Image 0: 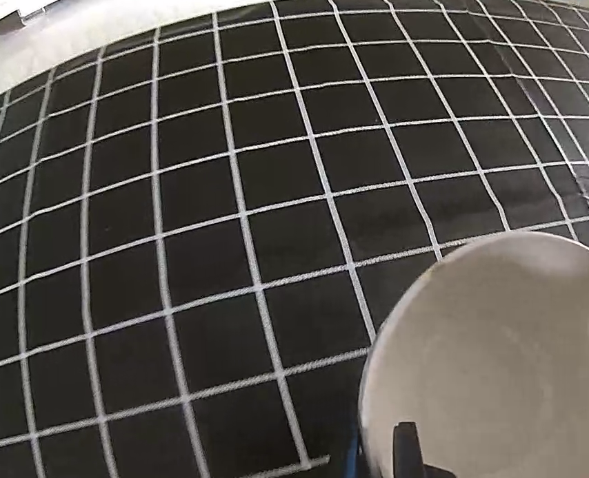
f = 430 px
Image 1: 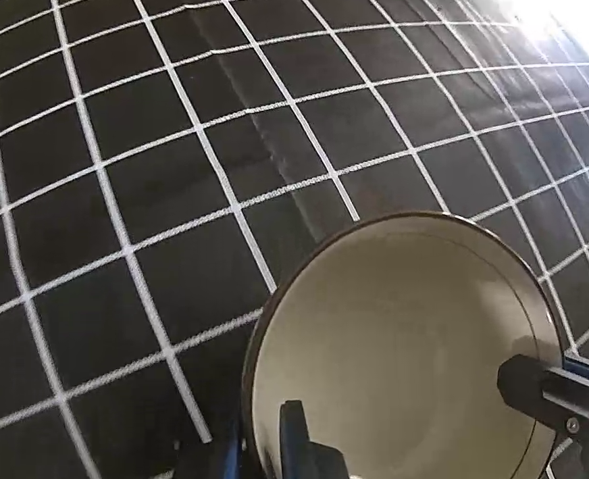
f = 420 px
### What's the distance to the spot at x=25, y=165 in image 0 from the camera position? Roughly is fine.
Maybe 28 cm.

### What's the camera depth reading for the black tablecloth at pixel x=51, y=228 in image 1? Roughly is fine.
It's roughly 16 cm from the lens.

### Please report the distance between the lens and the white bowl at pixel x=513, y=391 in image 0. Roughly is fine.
The depth is 13 cm.

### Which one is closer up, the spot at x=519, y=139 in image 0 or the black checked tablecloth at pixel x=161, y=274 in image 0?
Going with the black checked tablecloth at pixel x=161, y=274 in image 0.

